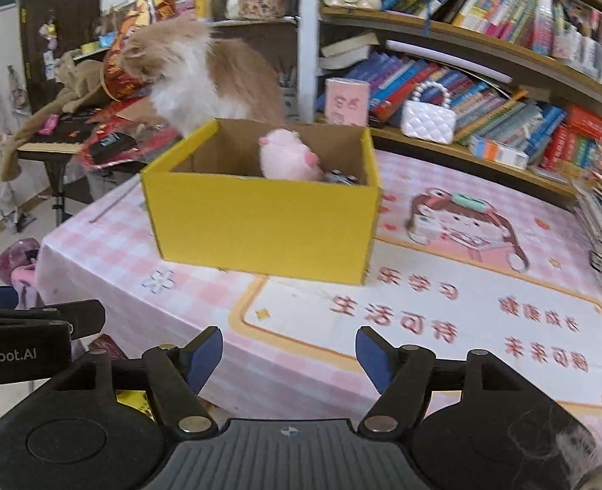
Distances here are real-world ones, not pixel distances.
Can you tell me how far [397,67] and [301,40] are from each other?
0.240 meters

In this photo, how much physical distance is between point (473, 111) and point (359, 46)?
313 mm

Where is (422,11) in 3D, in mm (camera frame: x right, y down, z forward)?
(287, -545, 549)

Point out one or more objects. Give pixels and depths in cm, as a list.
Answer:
- pink checked tablecloth [447, 314]: 31.2 cm
- yellow cardboard box [264, 229]: 31.1 cm
- pink plush toy [288, 159]: 40.6 cm

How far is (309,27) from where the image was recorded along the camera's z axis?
1.977 feet

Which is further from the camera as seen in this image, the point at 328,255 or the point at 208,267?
the point at 208,267

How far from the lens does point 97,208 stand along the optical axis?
1.503 feet

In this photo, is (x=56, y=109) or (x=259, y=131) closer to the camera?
(x=259, y=131)

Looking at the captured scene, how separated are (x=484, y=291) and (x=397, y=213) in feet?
0.607

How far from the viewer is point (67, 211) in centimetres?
115.7

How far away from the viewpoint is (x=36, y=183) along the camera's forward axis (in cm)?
190.9

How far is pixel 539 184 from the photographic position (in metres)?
0.597

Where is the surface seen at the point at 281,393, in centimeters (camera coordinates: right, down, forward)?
(-1.8, 14.0, 27.5)

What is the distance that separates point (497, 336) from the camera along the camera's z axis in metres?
0.285

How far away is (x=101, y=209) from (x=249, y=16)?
548 millimetres

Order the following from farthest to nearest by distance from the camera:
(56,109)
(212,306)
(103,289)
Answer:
(56,109) → (103,289) → (212,306)

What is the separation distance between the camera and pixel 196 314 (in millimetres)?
300

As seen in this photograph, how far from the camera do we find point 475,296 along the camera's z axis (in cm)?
33.5
